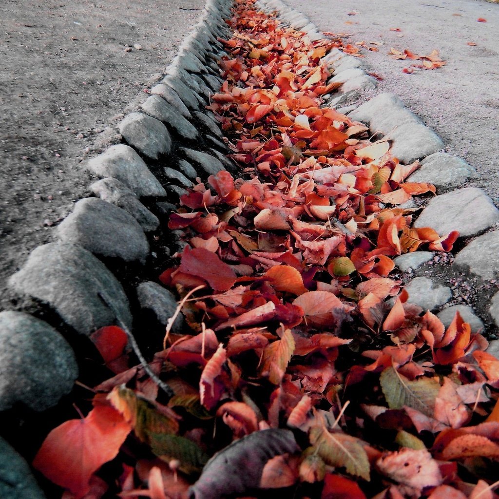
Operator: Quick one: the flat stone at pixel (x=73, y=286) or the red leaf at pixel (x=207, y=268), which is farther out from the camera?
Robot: The red leaf
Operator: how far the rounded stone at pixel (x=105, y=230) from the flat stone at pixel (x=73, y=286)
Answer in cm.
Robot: 12.6 cm
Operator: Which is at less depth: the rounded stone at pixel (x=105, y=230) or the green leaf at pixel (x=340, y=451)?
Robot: The green leaf
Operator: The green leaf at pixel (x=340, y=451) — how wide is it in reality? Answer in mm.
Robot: 37 mm
